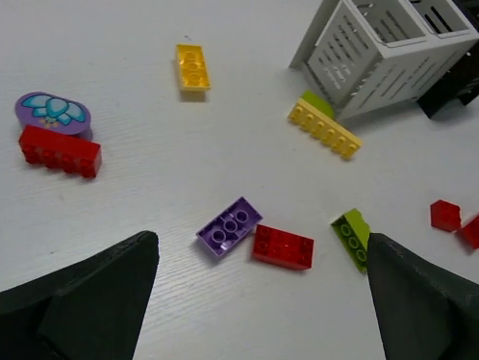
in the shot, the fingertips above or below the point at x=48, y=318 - above
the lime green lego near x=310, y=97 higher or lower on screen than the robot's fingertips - higher
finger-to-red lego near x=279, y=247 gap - 23.2 cm
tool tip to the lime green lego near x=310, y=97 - 35.0 cm
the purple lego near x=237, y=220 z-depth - 37.4 cm
